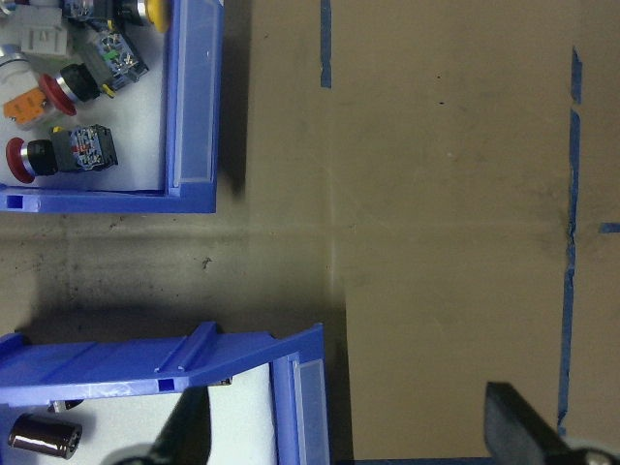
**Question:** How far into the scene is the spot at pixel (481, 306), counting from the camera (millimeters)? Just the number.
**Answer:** 438

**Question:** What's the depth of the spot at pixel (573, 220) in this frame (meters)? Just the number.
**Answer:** 0.431

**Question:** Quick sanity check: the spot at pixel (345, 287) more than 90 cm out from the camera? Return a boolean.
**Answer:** False

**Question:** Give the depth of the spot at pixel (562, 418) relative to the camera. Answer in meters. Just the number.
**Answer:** 0.448

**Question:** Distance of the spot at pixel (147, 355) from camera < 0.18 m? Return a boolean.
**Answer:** False

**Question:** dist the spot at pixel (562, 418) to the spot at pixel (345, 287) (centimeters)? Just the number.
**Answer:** 25.7

